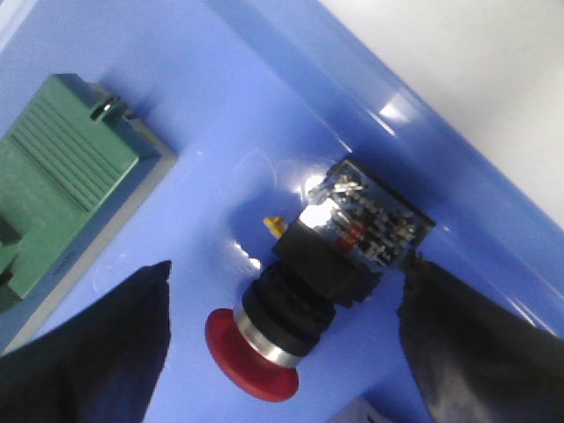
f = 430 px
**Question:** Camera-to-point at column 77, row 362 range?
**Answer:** 71 mm.

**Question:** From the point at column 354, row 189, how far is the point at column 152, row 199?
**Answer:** 89 mm.

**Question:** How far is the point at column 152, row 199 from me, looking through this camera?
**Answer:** 180 mm.

